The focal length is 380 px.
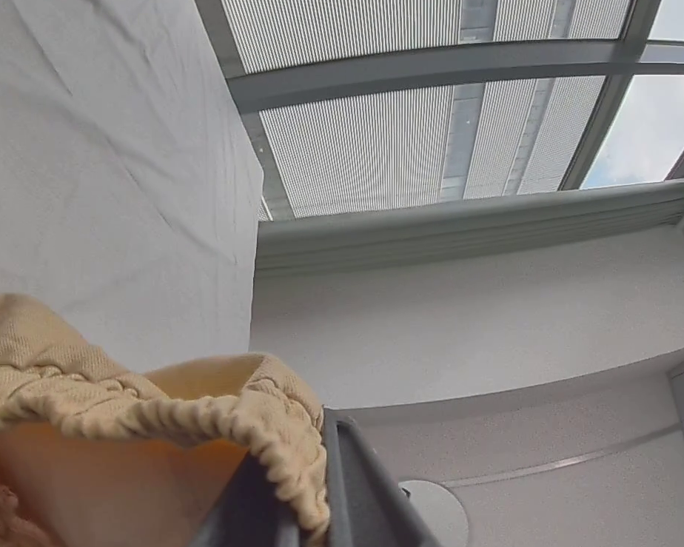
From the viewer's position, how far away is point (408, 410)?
2007 millimetres

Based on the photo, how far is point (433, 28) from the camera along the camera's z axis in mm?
1191

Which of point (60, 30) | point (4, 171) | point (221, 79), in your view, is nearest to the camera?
point (4, 171)

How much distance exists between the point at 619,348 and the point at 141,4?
253.5cm

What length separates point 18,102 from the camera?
1.098 feet

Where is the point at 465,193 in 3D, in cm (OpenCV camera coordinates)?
(63.1, -39.3, 189.1)

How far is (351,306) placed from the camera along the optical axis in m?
2.128

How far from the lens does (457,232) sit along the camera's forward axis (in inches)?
76.70

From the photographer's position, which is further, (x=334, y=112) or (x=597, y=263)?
(x=597, y=263)

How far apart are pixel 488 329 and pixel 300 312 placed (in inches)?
40.26

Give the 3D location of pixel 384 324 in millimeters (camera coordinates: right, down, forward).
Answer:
(228, 274, 2069)

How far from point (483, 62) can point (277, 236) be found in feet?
3.943

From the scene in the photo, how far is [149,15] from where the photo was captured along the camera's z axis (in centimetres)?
63.8

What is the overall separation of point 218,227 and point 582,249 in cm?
212.0

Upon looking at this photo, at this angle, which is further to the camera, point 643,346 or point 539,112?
point 643,346

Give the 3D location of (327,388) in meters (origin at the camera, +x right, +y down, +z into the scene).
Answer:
(-0.067, 0.590, 1.948)

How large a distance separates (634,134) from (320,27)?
1727 millimetres

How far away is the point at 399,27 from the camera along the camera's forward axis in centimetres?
117.9

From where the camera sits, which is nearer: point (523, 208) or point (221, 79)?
point (221, 79)

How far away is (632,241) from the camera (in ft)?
6.987

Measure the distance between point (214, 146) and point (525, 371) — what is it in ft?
5.938

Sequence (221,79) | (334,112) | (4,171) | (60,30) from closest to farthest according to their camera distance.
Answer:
(4,171)
(60,30)
(221,79)
(334,112)

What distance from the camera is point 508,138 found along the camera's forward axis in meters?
1.591
